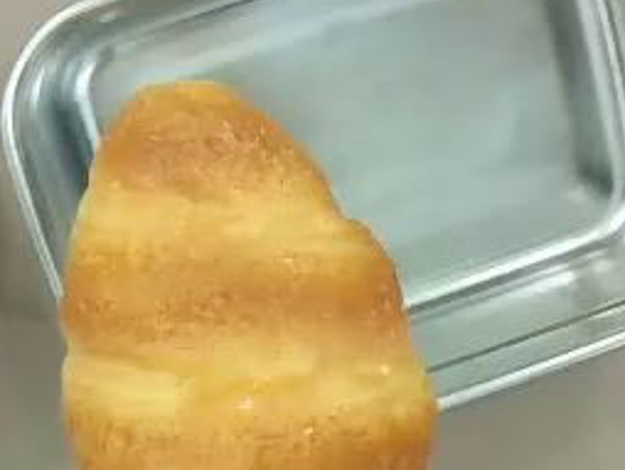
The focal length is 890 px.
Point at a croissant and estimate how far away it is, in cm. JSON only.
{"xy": [242, 382], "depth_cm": 10.6}
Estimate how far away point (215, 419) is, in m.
0.104
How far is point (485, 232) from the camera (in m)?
0.275
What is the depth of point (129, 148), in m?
0.115
